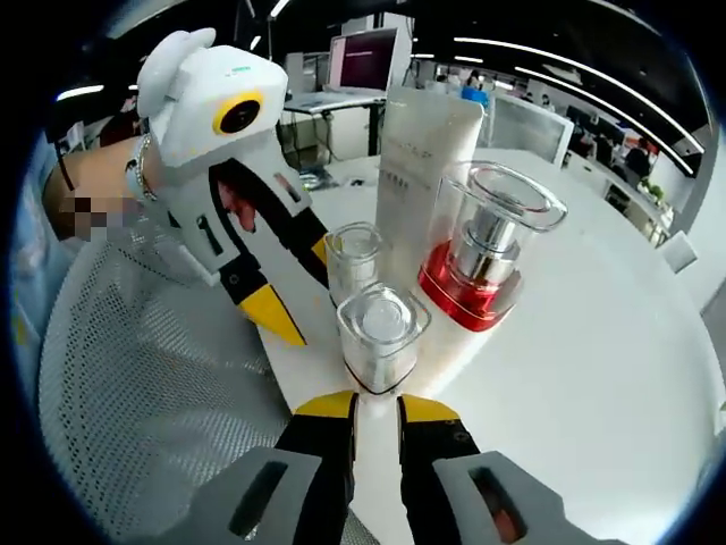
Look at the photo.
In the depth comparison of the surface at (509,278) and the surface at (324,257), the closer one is the surface at (509,278).
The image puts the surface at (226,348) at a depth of 187 mm.
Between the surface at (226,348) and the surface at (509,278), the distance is 228 mm.
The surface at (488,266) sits 73 mm from the camera.
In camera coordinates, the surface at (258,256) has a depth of 272 mm.
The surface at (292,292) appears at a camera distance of 237 mm.
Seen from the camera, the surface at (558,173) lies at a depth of 683 mm.
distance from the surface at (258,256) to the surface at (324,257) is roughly 163 mm
